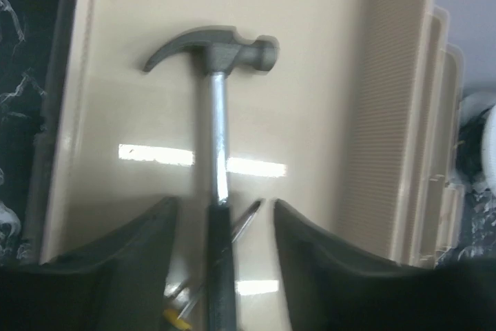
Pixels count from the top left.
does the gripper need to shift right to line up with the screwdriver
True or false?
false

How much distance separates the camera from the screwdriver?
The camera is separated from the screwdriver by 14.4 centimeters.

